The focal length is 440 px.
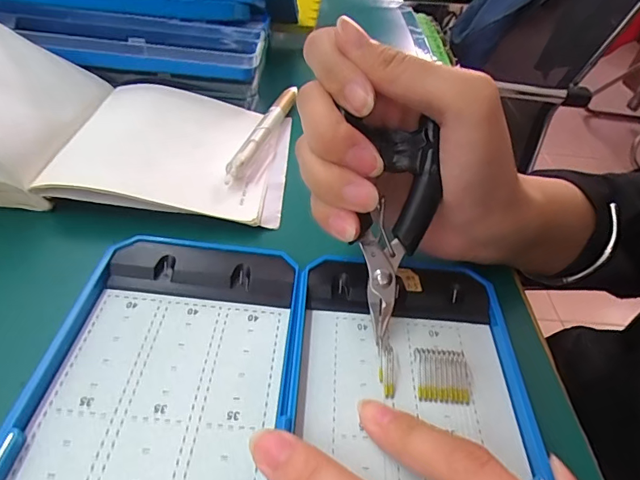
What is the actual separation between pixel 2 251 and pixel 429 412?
235 millimetres

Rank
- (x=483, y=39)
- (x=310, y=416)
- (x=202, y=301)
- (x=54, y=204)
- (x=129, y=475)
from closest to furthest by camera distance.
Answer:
1. (x=129, y=475)
2. (x=310, y=416)
3. (x=202, y=301)
4. (x=54, y=204)
5. (x=483, y=39)

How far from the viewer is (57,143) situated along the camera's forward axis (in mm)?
240

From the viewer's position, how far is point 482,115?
15.6 centimetres

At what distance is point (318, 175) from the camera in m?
0.169

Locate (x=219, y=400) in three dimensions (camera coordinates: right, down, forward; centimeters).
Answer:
(-3.6, 5.9, 15.8)

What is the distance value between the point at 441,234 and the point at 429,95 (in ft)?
0.205

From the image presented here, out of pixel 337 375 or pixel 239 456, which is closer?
pixel 239 456

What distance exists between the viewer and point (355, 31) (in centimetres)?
16.9

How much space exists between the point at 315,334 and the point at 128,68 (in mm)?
243

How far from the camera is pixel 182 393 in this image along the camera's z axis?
0.159 m

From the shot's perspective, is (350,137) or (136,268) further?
(136,268)

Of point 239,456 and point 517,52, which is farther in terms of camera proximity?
point 517,52

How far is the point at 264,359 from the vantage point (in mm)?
173

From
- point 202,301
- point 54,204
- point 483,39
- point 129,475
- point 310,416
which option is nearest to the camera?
point 129,475

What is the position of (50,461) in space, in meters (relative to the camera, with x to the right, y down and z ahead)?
(-0.085, 0.070, 0.138)

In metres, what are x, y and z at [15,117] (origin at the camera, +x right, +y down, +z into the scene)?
(-0.163, -0.066, 0.233)

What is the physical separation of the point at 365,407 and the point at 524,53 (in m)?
1.071

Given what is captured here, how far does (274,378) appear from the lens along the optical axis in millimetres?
167

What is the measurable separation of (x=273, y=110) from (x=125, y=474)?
24.2 centimetres

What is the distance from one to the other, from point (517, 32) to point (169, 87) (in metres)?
0.901

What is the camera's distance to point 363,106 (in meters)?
0.162

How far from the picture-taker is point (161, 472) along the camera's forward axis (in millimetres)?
139
